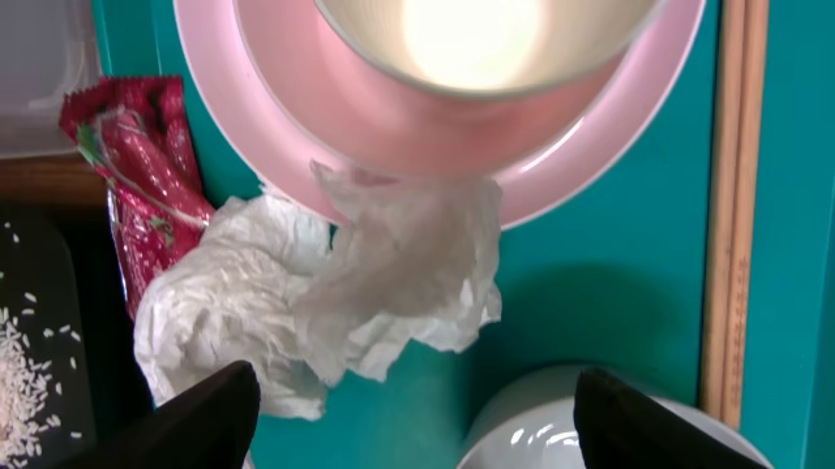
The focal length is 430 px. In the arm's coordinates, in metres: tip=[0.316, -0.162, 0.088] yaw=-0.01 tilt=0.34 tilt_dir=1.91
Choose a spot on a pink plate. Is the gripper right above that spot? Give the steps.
Pink plate: pixel (410, 132)
Where the gripper would land: (429, 331)
Error right in the image ≈ -0.012 m
Error up in the image ≈ 0.063 m
Image right, in the arm's axes = (cos(yaw), sin(yaw)) = (cos(-0.01), sin(-0.01)) = (1.000, -0.010)
Image up, in the arm's axes = (-sin(yaw), cos(yaw)) = (0.010, 1.000)
Move = error right × image right + error up × image up = -0.012 × (1.000, -0.010) + 0.063 × (0.010, 1.000) = (-0.011, 0.063) m
Target = tip + move = (0.316, -0.162) + (-0.011, 0.063) = (0.305, -0.099) m
Length of the move = √((-0.011)² + 0.063²) = 0.064 m
Lined up (within 0.02 m)? 0.064 ≥ 0.02, so no
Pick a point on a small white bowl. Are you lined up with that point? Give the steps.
Small white bowl: pixel (523, 434)
Where the gripper would land: (429, 331)
Error right in the image ≈ 0.037 m
Error up in the image ≈ -0.059 m
Image right, in the arm's axes = (cos(yaw), sin(yaw)) = (cos(-0.01), sin(-0.01)) = (1.000, -0.010)
Image up, in the arm's axes = (-sin(yaw), cos(yaw)) = (0.010, 1.000)
Move = error right × image right + error up × image up = 0.037 × (1.000, -0.010) + (-0.059) × (0.010, 1.000) = (0.036, -0.059) m
Target = tip + move = (0.316, -0.162) + (0.036, -0.059) = (0.352, -0.221) m
Length of the move = √(0.036² + (-0.059)²) = 0.069 m
Lined up (within 0.02 m)? 0.069 ≥ 0.02, so no
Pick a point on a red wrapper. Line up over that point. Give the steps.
Red wrapper: pixel (123, 117)
Where the gripper would land: (429, 331)
Error right in the image ≈ -0.124 m
Error up in the image ≈ 0.068 m
Image right, in the arm's axes = (cos(yaw), sin(yaw)) = (cos(-0.01), sin(-0.01)) = (1.000, -0.010)
Image up, in the arm's axes = (-sin(yaw), cos(yaw)) = (0.010, 1.000)
Move = error right × image right + error up × image up = -0.124 × (1.000, -0.010) + 0.068 × (0.010, 1.000) = (-0.123, 0.069) m
Target = tip + move = (0.316, -0.162) + (-0.123, 0.069) = (0.193, -0.093) m
Length of the move = √((-0.123)² + 0.069²) = 0.141 m
Lined up before the move (within 0.02 m)? 0.141 ≥ 0.02, so no
